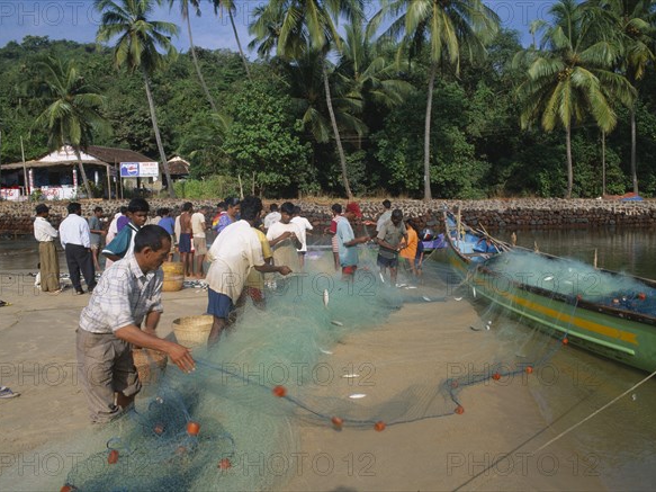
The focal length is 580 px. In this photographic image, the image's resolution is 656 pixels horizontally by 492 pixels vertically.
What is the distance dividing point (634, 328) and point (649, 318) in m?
0.31

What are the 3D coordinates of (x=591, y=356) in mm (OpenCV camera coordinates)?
(3399, 1423, 7505)

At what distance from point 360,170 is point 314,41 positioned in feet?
27.7

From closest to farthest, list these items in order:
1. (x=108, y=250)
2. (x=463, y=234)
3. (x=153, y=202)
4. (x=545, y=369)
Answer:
(x=108, y=250)
(x=545, y=369)
(x=463, y=234)
(x=153, y=202)

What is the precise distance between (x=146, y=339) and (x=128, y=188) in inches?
1572

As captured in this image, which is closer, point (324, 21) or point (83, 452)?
point (83, 452)

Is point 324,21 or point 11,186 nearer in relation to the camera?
point 324,21

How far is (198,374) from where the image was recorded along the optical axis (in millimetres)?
3724

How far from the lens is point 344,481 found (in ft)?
14.7

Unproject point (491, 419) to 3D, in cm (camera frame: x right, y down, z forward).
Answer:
(159, 168, 566)

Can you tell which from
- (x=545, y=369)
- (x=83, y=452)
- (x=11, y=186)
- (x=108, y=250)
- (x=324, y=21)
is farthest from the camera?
(x=11, y=186)

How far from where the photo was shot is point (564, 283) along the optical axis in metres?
8.88

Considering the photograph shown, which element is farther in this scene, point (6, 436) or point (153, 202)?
point (153, 202)

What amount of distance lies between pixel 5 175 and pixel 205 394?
41.1 m

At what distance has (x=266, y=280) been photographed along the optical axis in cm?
666

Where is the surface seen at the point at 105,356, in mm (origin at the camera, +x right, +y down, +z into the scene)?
(-1403, 695, 3683)

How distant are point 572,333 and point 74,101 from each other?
29935 mm

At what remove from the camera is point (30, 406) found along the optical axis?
17.1ft

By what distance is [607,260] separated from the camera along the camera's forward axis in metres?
17.4

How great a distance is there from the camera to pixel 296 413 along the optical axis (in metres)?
3.87

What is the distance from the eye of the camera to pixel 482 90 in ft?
105

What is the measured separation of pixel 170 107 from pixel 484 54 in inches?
1011

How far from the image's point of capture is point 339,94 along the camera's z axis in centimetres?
2884
